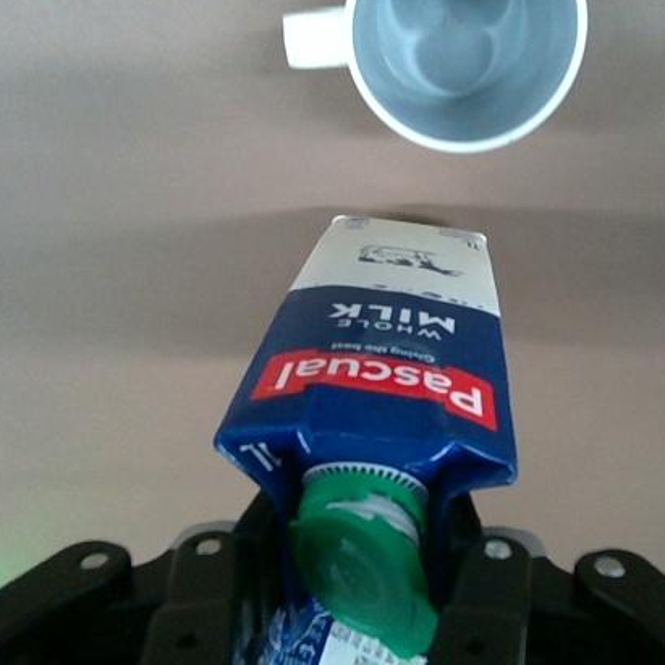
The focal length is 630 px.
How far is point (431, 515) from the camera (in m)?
0.133
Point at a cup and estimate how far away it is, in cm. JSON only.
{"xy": [458, 33], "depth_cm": 29.8}
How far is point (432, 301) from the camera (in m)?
0.193
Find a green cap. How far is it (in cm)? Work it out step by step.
Location: (355, 550)
Endpoints: (351, 471), (369, 635)
Size in the image = sqrt((369 - 351)^2 + (635 - 471)^2) = 165 px
Actual size ≈ 3.4 cm
Distance from the camera = focal length * actual size / size in the image = 630 * 3.4 / 165 = 13.0 cm
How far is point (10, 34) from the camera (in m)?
0.305
